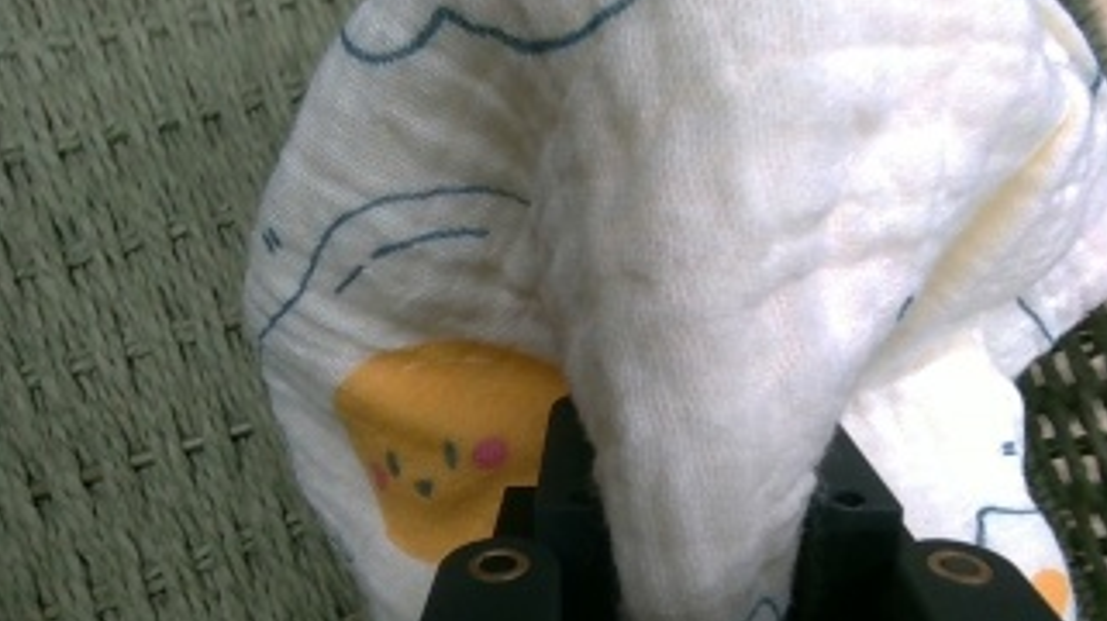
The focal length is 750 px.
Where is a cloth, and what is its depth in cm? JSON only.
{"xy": [736, 208], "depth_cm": 7.1}
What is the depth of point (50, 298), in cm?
16.9
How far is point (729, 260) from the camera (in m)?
0.07
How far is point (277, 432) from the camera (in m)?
0.17
